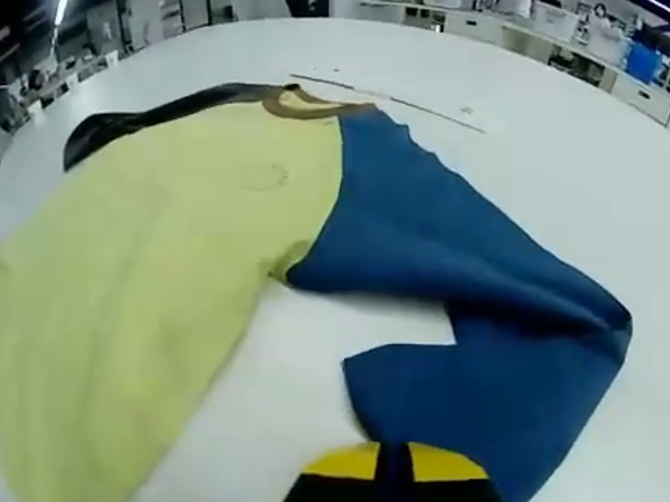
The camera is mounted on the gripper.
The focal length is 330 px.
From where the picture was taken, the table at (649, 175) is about 10.3 inches away.
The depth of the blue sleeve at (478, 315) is 5.8 inches.
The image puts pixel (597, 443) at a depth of 3.8 inches.
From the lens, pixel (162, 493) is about 3.9 inches away.
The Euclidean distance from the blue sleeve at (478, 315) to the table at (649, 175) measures 14.4 inches.
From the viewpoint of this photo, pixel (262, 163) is 9.9 inches away.
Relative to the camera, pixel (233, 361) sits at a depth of 5.6 inches.
